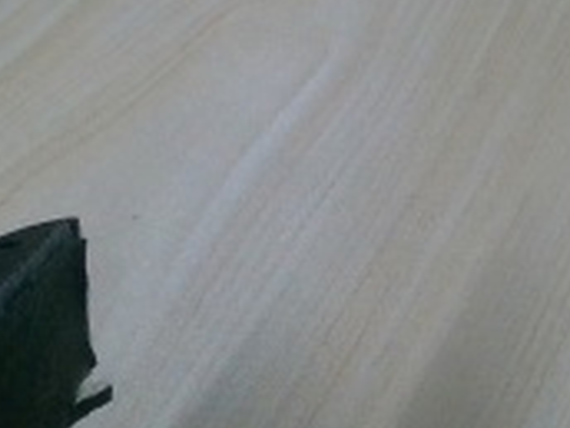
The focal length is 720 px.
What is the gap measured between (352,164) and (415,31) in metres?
0.04

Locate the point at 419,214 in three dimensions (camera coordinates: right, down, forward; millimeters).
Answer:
(28, 0, 149)

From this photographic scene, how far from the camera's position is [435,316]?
13.8 cm

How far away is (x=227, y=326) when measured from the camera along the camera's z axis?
137 mm

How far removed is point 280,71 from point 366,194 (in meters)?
0.04

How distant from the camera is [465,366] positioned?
0.13 m

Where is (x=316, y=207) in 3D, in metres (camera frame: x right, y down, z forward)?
(0.007, -0.001, 0.150)

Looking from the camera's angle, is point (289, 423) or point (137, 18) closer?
point (289, 423)

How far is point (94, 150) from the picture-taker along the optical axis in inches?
6.16

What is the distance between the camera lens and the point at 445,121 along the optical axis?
161 mm

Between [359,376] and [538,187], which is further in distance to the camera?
[538,187]

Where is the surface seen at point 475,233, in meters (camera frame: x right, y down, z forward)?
(0.039, 0.004, 0.147)

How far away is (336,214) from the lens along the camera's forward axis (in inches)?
5.87

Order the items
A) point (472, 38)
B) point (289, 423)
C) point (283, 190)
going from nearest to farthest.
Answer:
point (289, 423) < point (283, 190) < point (472, 38)

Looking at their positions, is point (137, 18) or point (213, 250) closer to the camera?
point (213, 250)

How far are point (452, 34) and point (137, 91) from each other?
0.251ft

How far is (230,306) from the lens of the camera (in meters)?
0.14

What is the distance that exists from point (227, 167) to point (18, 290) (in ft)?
0.26

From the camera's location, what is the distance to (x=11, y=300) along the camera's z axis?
0.08m

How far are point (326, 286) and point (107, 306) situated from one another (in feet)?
0.14

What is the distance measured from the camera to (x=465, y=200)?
15.1 centimetres

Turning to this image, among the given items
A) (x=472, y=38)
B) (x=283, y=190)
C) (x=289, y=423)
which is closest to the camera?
(x=289, y=423)

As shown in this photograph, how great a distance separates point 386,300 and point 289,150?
4.0cm
